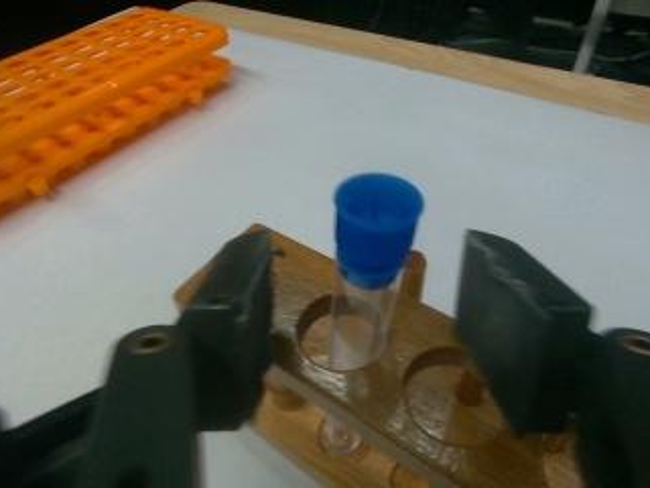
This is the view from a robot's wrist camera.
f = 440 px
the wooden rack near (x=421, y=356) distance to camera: 0.102 meters
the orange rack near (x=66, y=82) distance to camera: 0.314 meters
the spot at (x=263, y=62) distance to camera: 0.417 meters
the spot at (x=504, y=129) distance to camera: 0.311 meters
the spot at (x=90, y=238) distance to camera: 0.266 meters
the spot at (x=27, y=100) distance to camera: 0.299 meters
